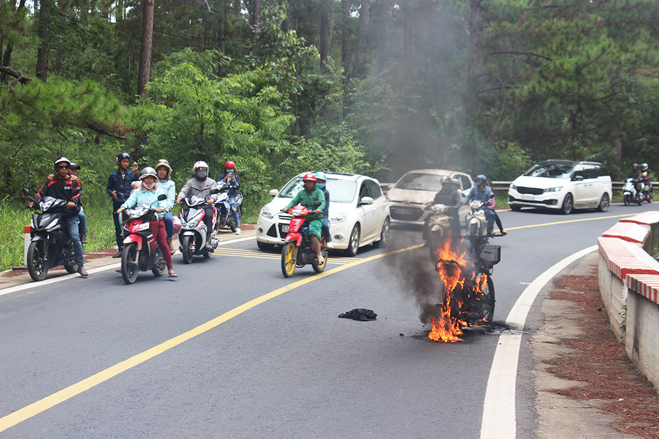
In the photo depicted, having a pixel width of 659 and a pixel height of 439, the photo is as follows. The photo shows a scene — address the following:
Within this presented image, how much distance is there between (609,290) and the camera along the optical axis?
876cm

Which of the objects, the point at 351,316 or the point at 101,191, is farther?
the point at 101,191

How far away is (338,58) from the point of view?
220 feet

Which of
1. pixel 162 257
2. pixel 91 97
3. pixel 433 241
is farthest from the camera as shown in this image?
pixel 91 97

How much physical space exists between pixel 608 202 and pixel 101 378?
89.4ft

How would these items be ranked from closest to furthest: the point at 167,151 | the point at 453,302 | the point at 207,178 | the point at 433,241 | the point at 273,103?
1. the point at 453,302
2. the point at 433,241
3. the point at 207,178
4. the point at 167,151
5. the point at 273,103

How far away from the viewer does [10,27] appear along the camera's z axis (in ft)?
54.7

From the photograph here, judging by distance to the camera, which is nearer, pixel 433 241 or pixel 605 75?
pixel 433 241

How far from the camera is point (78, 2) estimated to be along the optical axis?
27078 millimetres

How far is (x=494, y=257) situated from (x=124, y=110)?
438 inches

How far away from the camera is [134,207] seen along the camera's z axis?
10.9 meters

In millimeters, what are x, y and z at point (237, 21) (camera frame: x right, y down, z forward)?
(-5594, -12071, 43562)

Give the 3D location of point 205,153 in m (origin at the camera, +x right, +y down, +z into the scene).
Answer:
(-3.68, -1.98, 21.30)

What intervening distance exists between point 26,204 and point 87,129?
3351mm

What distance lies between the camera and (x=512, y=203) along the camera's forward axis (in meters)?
27.6

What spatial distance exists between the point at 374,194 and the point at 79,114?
6.82 metres

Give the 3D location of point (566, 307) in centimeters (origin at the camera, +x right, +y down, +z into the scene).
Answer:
(320, 119, 966)

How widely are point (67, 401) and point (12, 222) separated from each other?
38.3ft

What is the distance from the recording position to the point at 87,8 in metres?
30.4

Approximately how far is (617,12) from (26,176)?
26.0m

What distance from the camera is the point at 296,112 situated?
3212cm

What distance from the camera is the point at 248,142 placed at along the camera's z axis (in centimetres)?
2133

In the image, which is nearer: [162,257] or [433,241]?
[433,241]
